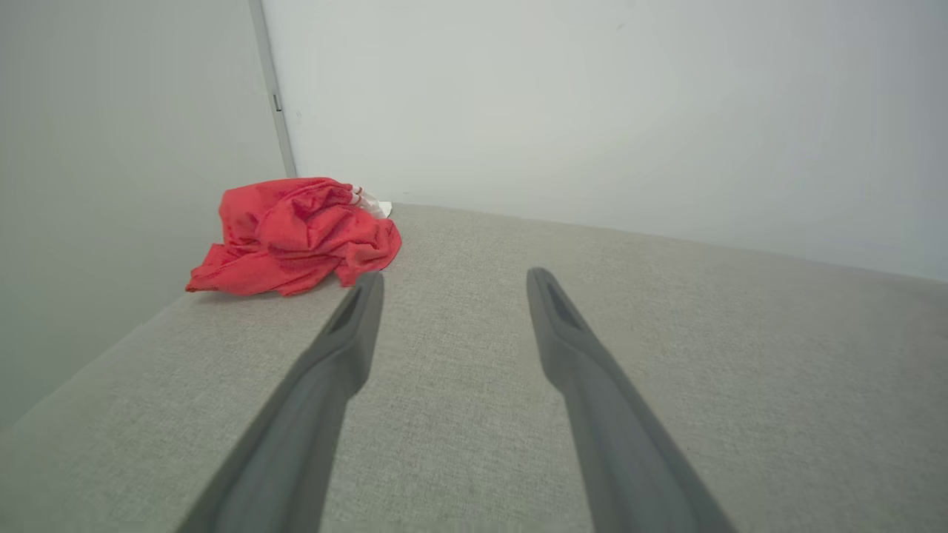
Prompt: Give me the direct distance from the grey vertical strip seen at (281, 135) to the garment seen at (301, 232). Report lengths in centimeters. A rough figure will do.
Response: It's about 59 centimeters.

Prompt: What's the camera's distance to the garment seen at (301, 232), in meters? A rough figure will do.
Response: Maybe 0.31 meters.

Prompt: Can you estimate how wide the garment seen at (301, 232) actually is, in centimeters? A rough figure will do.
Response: About 11 centimeters across.

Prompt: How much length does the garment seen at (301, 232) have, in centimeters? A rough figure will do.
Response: around 17 centimeters

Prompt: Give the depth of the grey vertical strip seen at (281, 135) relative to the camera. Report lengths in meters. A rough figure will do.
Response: About 0.78 meters from the camera.

